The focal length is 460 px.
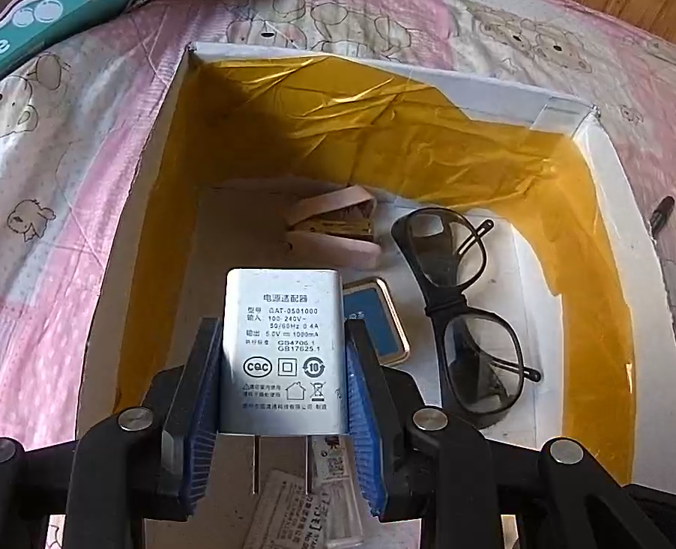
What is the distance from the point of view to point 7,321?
0.770 feet

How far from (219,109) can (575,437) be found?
266 millimetres

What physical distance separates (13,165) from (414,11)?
404 millimetres

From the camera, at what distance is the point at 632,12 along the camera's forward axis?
470mm

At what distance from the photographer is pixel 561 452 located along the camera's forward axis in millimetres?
75

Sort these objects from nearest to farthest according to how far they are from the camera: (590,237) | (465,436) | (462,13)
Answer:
(465,436) → (590,237) → (462,13)

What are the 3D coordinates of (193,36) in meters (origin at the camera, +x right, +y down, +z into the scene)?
(-0.127, -0.213, 0.360)

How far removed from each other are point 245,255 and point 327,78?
118 mm

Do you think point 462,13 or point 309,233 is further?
point 462,13

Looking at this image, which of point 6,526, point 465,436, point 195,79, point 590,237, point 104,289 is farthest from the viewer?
point 590,237

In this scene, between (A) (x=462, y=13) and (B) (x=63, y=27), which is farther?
(A) (x=462, y=13)

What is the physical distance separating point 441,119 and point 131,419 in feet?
0.702

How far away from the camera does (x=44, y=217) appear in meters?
0.266

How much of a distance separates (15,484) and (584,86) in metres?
0.539

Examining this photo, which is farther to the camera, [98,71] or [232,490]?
[98,71]

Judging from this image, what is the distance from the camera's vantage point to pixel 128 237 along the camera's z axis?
15.7cm

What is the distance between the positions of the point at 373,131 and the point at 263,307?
16.3 centimetres

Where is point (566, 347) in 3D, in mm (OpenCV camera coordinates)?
(135, 46, 247)

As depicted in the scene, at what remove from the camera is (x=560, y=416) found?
0.243 metres

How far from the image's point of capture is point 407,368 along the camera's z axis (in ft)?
0.866

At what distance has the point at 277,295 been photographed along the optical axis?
113 millimetres

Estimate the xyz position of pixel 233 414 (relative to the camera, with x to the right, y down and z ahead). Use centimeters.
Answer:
(-2.4, 3.3, 10.3)

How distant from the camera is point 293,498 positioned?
21.2cm
